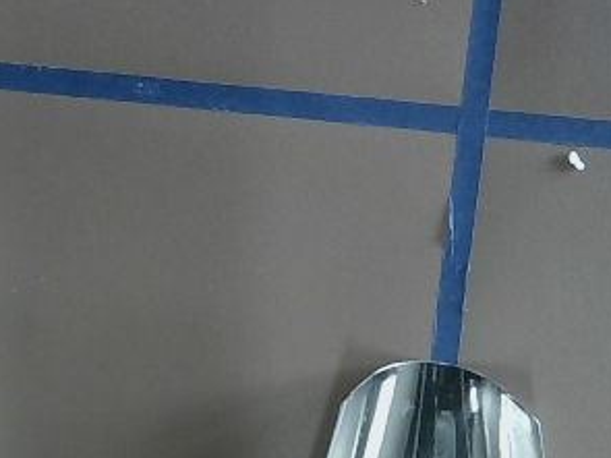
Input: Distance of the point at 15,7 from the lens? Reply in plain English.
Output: Maybe 35.6 centimetres.
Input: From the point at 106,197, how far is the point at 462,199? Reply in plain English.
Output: Approximately 13.2 centimetres.
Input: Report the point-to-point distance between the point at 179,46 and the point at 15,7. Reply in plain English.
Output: I get 6.3 centimetres.
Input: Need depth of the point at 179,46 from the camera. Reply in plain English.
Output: 35.4 centimetres, roughly.
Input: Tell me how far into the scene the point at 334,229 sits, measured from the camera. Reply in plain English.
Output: The camera is 35.4 centimetres from the point at 334,229.
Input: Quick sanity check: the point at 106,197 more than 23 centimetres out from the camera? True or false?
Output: true
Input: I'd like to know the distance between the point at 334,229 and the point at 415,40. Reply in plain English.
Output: approx 7.5 centimetres
